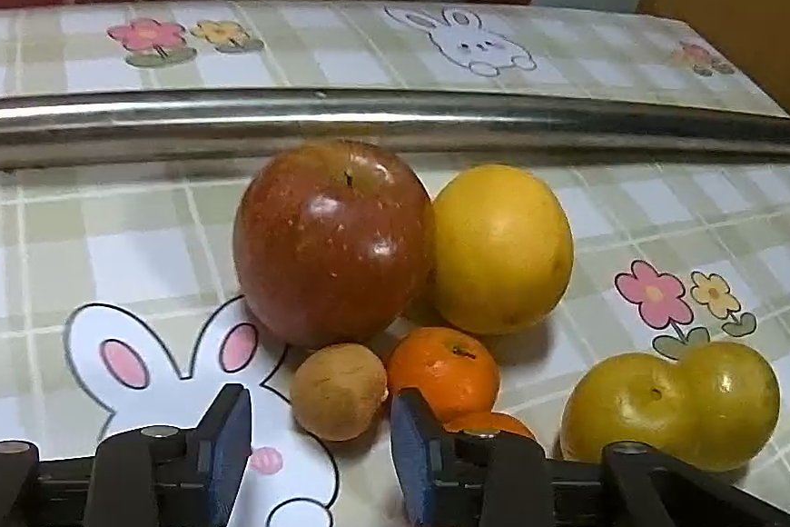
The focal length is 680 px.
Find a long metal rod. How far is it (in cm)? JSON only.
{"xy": [240, 119], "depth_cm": 25.5}
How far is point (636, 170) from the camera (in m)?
0.329
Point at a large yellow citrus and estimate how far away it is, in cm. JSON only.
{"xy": [498, 249], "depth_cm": 19.8}
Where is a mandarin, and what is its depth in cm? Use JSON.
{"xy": [444, 373], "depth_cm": 18.2}
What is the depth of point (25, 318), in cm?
19.5
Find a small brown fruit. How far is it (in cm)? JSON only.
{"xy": [337, 389], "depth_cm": 17.8}
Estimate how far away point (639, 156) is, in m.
0.339
